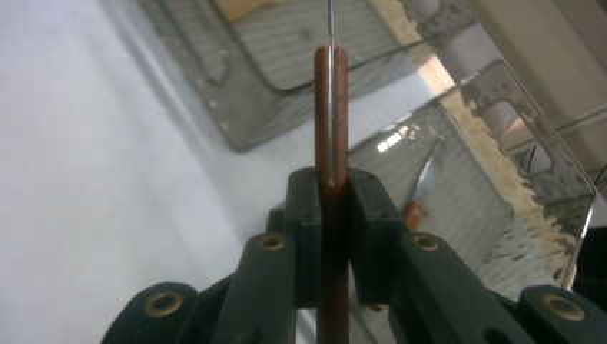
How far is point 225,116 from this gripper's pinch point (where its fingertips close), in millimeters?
112

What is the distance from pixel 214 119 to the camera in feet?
0.69

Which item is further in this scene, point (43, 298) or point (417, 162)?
point (417, 162)

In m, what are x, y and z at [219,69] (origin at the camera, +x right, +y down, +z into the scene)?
(-0.047, -0.058, 0.176)

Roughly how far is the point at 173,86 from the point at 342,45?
0.566 feet

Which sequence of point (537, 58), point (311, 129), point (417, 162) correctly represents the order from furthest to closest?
1. point (537, 58)
2. point (417, 162)
3. point (311, 129)

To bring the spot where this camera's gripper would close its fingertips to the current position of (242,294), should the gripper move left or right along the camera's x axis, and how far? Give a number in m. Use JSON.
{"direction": "left", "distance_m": 0.019}

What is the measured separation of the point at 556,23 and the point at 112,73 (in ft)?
4.19

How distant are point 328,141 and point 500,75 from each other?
0.29 meters

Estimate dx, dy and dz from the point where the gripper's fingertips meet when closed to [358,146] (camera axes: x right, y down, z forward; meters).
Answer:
(0.039, -0.028, 0.157)

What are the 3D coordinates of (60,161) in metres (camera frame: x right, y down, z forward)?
(-0.131, -0.006, 0.166)

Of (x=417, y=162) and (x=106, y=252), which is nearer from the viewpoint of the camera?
(x=106, y=252)

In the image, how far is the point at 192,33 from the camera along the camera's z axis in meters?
0.18

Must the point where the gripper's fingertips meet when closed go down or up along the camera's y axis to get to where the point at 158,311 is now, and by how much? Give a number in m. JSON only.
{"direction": "down", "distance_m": 0.018}

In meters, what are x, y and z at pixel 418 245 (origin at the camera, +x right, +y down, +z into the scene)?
(0.025, 0.016, 0.068)

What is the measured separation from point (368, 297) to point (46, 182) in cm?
17.3

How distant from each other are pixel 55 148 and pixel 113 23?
0.10 meters

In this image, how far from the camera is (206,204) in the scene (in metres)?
0.19

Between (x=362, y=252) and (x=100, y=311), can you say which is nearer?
(x=362, y=252)

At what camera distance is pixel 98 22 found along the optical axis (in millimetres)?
204

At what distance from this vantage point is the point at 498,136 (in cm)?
32.5

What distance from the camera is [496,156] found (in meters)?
0.33

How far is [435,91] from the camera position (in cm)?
35.4

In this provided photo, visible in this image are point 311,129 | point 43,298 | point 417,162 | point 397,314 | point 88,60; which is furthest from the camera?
point 417,162

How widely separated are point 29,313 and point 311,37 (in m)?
0.28

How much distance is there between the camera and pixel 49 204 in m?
0.16

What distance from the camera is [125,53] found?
0.20 meters
